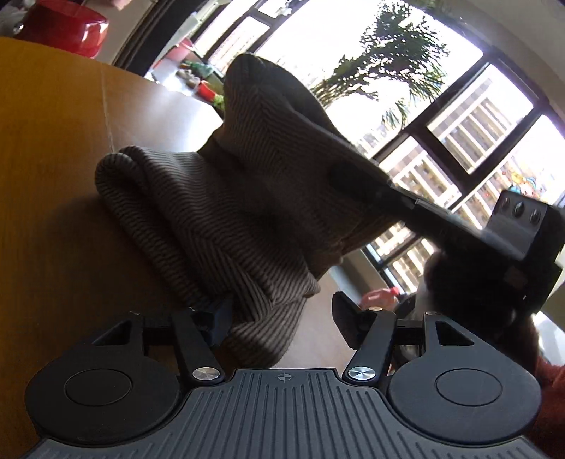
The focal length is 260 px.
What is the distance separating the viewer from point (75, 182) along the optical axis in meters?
0.148

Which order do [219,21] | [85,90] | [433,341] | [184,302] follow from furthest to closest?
[219,21] > [85,90] > [184,302] > [433,341]

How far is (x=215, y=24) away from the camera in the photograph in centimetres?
286.8

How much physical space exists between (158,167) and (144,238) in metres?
0.046

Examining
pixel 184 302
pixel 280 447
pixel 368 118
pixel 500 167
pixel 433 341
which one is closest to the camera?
pixel 280 447

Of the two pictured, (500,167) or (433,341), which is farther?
(500,167)

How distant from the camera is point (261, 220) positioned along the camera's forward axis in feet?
0.594

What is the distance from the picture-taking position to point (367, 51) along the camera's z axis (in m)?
1.679

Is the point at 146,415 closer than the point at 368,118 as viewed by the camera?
Yes

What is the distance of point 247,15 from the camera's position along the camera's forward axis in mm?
2561

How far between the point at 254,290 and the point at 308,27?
3019 millimetres

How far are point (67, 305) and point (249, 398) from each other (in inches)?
4.51

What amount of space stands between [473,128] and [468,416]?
7.307 ft

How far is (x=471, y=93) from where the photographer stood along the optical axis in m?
1.476

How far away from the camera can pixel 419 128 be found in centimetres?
174.4

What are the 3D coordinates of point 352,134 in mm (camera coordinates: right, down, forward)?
(569, -814, 2021)

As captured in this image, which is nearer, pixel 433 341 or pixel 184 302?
pixel 433 341

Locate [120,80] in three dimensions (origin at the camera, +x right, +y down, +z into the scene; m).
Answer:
(-0.243, -0.229, 0.290)

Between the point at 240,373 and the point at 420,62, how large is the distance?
2.298 m

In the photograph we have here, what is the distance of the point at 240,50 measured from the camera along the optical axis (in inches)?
104.10

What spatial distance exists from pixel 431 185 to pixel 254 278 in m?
2.035

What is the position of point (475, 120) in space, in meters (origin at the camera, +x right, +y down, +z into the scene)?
(1.488, -0.871, 1.506)

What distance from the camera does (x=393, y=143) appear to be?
6.128 ft
